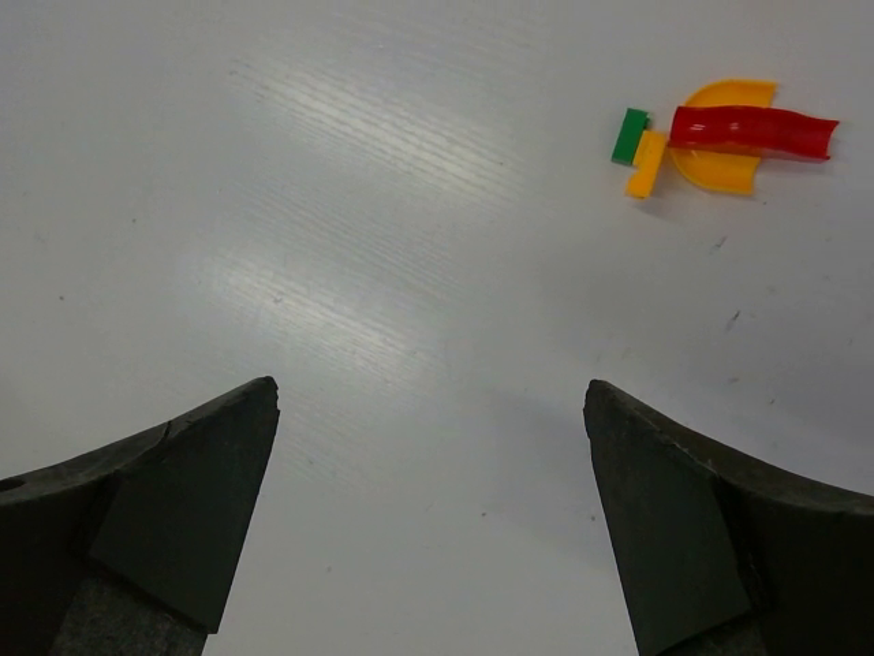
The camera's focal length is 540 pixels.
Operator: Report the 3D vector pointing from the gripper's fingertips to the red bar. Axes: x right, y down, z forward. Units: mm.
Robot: [124, -100, 74]
